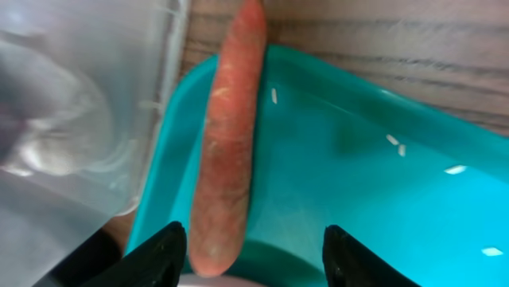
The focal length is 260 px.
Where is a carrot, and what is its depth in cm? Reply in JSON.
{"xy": [221, 194], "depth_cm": 11.7}
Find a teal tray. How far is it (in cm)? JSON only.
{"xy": [426, 215], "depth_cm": 12.4}
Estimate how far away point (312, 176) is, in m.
0.133
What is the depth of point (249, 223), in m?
0.149
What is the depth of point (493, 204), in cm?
11.6
